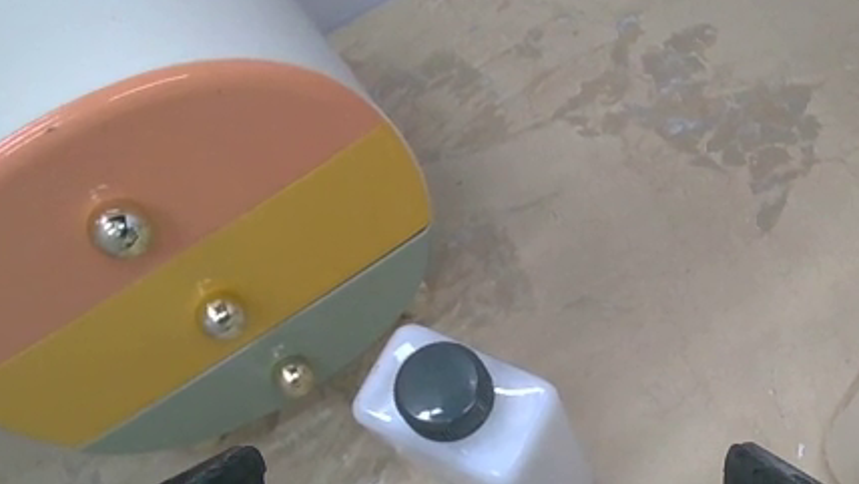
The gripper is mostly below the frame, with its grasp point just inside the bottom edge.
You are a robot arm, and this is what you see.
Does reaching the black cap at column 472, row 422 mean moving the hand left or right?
left

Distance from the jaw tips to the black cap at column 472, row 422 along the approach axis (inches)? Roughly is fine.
3

